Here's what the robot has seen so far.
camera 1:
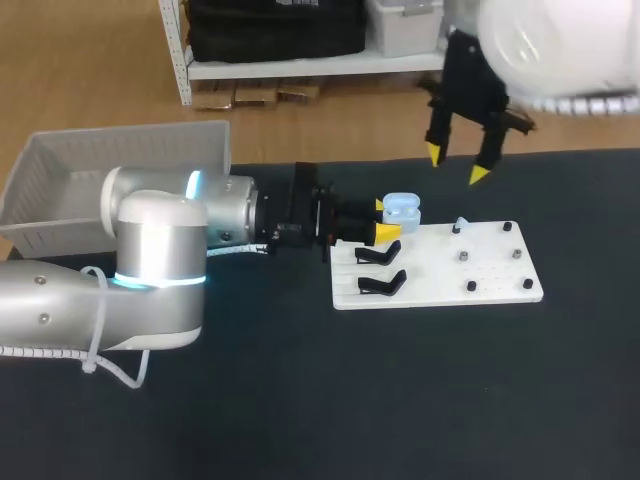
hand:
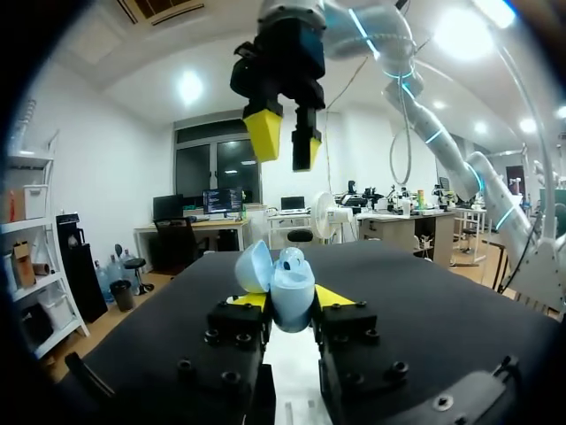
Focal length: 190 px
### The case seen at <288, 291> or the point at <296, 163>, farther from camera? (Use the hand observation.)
That's the point at <296, 163>.

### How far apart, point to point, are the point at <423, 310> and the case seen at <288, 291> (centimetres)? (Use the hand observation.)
The distance is about 25.3 cm.

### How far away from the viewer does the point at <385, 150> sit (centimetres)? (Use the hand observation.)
Maybe 272.2 cm.

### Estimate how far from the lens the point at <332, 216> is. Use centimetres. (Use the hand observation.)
Around 122.5 cm.

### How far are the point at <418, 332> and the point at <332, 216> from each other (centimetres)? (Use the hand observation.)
Approximately 107.9 cm.

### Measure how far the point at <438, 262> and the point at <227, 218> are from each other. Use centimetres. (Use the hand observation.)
About 261.1 cm, straight-line.

